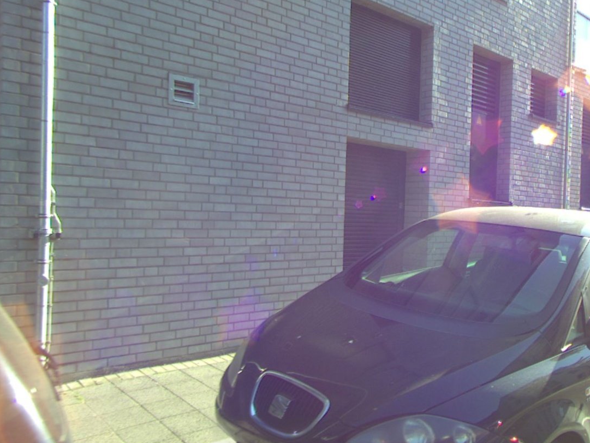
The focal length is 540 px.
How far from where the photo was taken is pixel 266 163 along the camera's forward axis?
18.3ft

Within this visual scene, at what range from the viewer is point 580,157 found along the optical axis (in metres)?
10.8

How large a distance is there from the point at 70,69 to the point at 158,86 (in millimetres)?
726

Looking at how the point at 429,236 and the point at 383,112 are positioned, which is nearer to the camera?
the point at 429,236

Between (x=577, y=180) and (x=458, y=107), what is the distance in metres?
4.72

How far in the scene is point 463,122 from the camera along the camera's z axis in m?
7.74

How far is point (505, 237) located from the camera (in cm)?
333

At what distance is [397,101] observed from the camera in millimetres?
7115

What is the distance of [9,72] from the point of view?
13.4 ft

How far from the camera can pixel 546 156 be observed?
9336 millimetres

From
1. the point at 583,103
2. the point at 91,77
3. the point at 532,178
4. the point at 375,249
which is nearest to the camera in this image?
the point at 375,249

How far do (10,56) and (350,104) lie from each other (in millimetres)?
3538

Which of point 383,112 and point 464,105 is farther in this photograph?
point 464,105

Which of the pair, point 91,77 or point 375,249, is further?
point 91,77

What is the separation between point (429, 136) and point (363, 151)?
96 centimetres

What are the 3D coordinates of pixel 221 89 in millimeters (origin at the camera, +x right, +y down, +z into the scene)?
(-701, -1222, 5230)

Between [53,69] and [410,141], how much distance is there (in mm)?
4335

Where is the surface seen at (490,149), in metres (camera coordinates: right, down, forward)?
(3.17, -1.12, 8.62)

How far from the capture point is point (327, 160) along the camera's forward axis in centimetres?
609

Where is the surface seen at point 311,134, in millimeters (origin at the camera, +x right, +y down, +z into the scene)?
(189, -922, 5937)

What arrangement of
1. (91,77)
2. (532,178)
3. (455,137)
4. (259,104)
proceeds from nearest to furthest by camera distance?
(91,77) < (259,104) < (455,137) < (532,178)

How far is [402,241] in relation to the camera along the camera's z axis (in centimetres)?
369

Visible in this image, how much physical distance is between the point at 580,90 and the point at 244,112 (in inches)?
328
